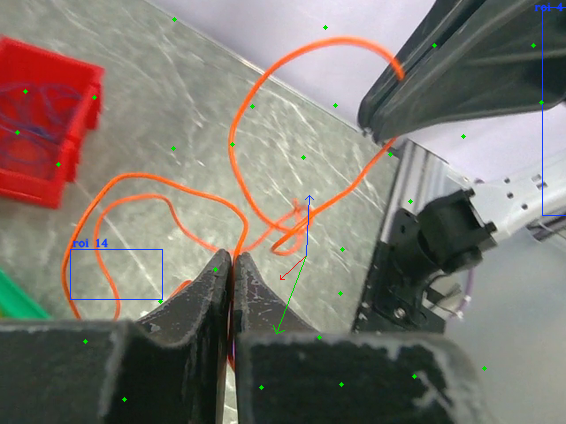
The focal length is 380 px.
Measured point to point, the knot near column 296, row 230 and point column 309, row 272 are 5.9 cm apart.
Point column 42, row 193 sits 37.9 cm from the camera.
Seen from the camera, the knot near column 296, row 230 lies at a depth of 52.7 cm.
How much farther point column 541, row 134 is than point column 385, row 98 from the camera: 54.0 cm.
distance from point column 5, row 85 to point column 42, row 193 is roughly 15.6 cm
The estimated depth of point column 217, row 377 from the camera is 7.8 cm.
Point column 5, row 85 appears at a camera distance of 42.1 cm.
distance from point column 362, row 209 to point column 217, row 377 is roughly 55.5 cm
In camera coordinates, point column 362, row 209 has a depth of 61.5 cm.
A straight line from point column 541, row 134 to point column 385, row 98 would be 67.7 cm long.
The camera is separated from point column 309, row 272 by 50.8 cm.
